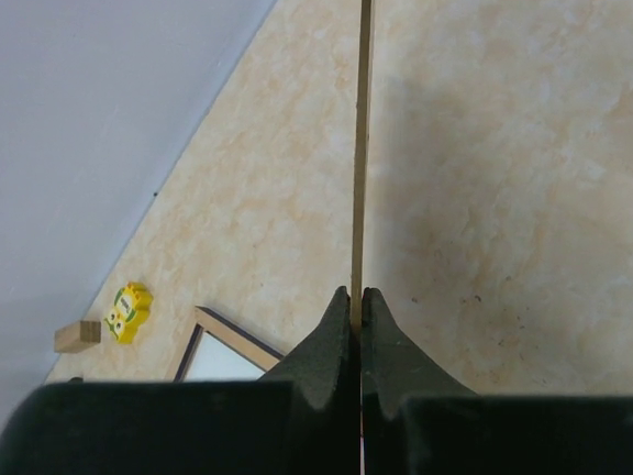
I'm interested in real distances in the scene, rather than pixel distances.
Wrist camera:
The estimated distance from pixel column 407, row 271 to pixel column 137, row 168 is 42 centimetres.
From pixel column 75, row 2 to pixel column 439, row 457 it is 62 centimetres.
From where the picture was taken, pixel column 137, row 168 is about 67 centimetres away.
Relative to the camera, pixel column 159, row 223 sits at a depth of 66 centimetres.
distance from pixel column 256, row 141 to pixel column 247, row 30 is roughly 17 centimetres
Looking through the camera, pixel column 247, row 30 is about 64 centimetres away.
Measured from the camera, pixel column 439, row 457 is 3 centimetres away.
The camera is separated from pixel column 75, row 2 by 53 centimetres.
